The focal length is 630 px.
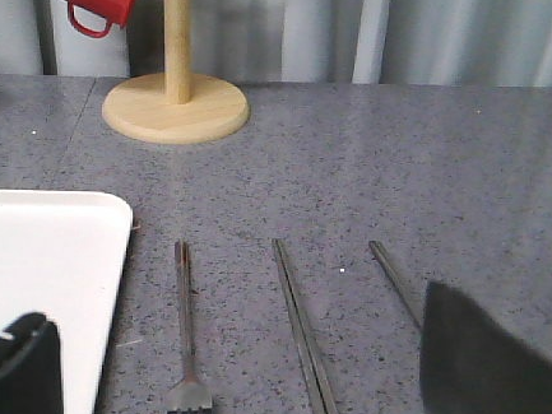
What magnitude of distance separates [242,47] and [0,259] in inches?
15.58

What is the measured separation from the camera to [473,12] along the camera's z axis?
696 millimetres

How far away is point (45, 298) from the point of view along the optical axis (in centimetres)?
40.0

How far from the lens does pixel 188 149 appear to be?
0.574m

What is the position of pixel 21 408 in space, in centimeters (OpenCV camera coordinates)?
(-3.9, 3.1, 9.6)

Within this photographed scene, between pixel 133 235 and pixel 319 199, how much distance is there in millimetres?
156

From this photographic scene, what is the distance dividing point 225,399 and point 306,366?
0.172 feet

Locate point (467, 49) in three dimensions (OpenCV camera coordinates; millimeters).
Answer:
(215, -179, 723)

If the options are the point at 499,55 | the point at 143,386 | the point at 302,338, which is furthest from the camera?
the point at 499,55

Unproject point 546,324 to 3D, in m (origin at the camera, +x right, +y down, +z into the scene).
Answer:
(0.172, 0.075, 0.421)

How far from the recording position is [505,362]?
0.092 meters

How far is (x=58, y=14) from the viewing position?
2.194ft

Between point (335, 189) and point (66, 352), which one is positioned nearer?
point (66, 352)

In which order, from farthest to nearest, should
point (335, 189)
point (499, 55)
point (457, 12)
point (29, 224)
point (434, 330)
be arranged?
point (499, 55)
point (457, 12)
point (335, 189)
point (29, 224)
point (434, 330)

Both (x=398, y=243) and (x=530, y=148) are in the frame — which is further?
(x=530, y=148)

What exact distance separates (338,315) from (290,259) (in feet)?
0.201

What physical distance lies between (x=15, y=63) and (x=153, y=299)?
0.413 metres

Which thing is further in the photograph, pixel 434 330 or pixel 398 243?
pixel 398 243

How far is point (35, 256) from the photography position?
43.2cm

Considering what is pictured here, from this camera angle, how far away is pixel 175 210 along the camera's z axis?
49.3cm

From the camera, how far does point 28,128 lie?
0.586 meters

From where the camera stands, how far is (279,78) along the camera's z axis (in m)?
0.728

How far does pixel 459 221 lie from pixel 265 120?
22.3 centimetres
